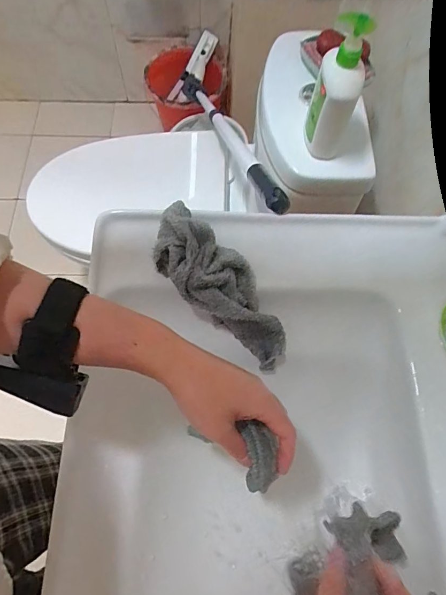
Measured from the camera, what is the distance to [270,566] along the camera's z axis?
441mm

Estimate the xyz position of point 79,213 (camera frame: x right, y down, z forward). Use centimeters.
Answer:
(-42.0, -24.5, 116.9)

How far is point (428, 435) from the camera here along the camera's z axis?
42.4cm

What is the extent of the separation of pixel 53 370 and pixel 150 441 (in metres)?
0.175

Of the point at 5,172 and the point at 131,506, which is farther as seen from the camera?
the point at 5,172

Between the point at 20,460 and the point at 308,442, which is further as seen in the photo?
the point at 20,460

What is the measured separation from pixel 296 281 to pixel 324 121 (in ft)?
0.848

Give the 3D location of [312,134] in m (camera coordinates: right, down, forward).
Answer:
(0.135, -0.246, 0.603)

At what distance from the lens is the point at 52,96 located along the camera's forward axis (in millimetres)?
1459

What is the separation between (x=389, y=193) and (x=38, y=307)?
0.614 meters

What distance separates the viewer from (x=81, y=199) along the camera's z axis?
112.6 centimetres

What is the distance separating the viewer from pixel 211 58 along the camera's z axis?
1.307 metres

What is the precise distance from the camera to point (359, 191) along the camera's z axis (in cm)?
62.8

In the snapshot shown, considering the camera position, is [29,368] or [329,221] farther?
[329,221]

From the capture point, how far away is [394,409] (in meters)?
0.441

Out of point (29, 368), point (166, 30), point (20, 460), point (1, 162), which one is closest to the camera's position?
point (29, 368)

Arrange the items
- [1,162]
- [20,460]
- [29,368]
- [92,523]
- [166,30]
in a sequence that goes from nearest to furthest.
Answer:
[29,368]
[92,523]
[20,460]
[166,30]
[1,162]

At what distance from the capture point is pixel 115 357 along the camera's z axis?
0.888 feet

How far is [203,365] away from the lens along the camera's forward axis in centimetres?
28.7

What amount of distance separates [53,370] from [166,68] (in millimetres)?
1307

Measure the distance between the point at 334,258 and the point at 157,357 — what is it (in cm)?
25.0

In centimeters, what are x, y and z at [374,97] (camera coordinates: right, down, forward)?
(29.2, -38.7, 77.1)

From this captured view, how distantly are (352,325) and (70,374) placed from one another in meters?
0.299
